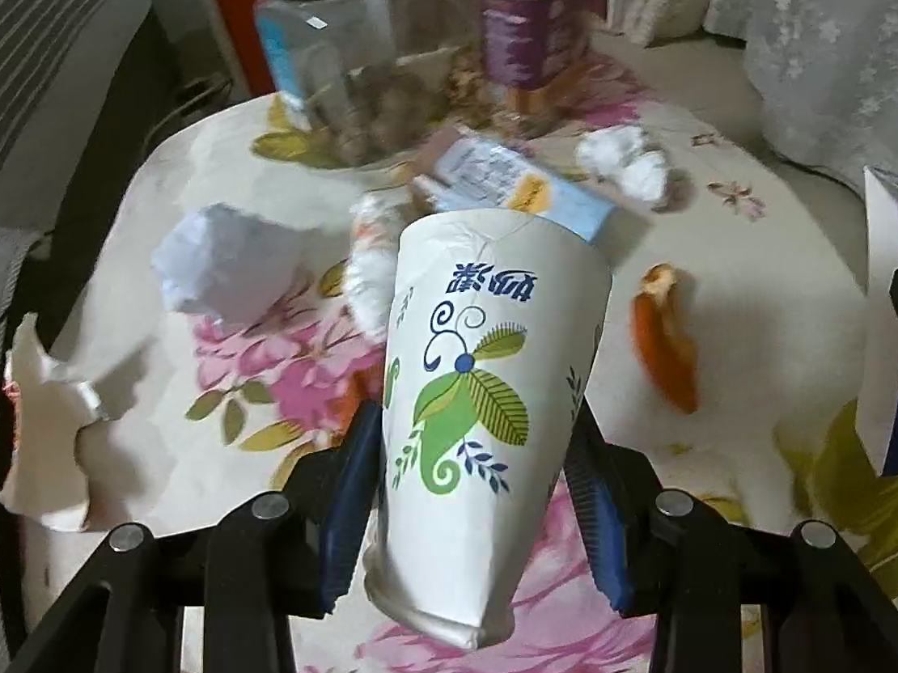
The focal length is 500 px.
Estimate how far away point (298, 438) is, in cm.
25.2
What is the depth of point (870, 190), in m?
0.13
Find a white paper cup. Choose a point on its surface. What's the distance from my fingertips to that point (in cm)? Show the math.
Where the fingertips would meet: at (471, 418), depth ≈ 13.1 cm
White paper cup: at (502, 298), depth ≈ 9.1 cm
Forward = object depth - fingertip depth = 9.1 - 13.1 = -4.0 cm
Right of the fingertips ≈ 0.6 cm
Down from the fingertips ≈ -3.3 cm
Straight-line distance = sqrt(forward^2 + right^2 + down^2) = sqrt((-4.0)^2 + 0.6^2 + (-3.3)^2) = 5.2 cm
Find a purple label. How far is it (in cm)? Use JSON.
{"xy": [533, 40], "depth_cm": 29.5}
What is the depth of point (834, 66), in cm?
50.6
